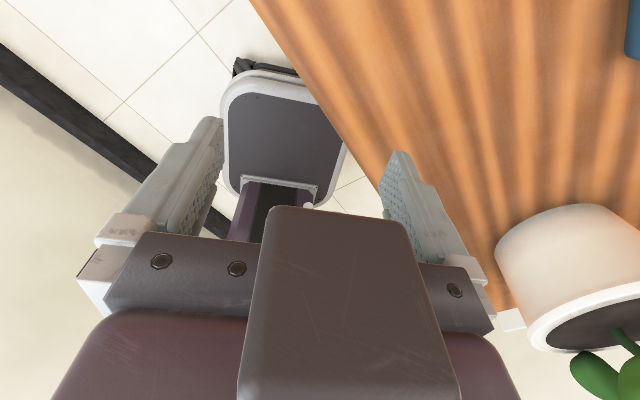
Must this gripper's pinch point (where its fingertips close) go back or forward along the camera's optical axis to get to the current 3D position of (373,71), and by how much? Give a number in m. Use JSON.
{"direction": "forward", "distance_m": 0.067}

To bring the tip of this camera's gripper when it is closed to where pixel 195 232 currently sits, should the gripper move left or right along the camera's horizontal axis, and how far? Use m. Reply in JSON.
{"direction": "left", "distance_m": 0.045}

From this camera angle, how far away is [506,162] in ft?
0.94

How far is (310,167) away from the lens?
890 millimetres

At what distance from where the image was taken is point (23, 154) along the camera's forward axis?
863 millimetres

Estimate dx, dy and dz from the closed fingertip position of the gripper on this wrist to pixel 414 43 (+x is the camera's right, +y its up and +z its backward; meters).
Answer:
(0.081, 0.097, -0.053)

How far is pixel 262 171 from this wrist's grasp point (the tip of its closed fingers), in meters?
0.77

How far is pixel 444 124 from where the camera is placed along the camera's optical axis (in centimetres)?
25.6

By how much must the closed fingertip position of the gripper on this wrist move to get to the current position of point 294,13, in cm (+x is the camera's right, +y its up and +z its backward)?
(-1.2, 11.0, -3.9)

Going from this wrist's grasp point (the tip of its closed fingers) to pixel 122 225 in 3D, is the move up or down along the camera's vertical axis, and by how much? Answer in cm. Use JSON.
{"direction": "down", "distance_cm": 3.4}

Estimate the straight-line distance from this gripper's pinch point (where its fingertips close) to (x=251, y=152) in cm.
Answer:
73.3

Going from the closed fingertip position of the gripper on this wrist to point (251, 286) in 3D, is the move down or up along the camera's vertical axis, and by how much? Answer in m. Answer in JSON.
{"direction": "down", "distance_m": 0.047}

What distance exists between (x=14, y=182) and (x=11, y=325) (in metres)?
0.42

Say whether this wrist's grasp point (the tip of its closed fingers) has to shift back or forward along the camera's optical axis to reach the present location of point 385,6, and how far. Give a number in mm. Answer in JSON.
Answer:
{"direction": "forward", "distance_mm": 37}

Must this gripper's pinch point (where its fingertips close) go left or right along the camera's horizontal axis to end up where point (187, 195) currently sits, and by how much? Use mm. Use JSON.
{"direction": "left", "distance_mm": 41}

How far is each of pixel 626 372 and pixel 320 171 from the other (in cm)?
76.2

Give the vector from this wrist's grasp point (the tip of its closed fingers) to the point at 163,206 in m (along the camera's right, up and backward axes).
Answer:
(-0.046, -0.028, 0.067)

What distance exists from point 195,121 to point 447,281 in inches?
44.76

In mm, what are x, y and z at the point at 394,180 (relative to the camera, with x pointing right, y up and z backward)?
(41, 11, -147)

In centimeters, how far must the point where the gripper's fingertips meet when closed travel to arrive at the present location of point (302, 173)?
75.4
